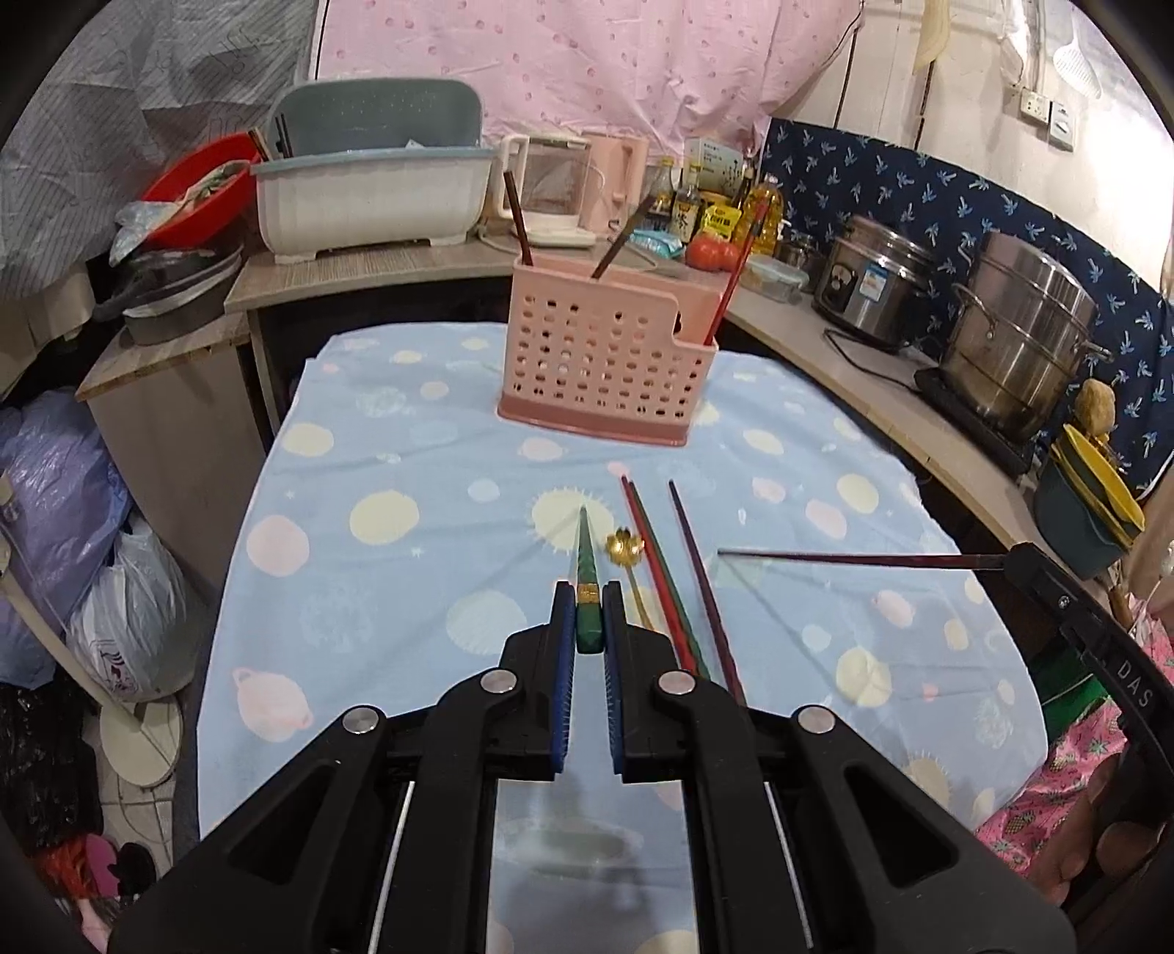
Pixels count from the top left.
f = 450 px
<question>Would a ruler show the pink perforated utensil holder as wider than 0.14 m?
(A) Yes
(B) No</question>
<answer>A</answer>
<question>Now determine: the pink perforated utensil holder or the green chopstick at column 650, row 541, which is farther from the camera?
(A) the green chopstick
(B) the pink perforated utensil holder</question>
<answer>B</answer>
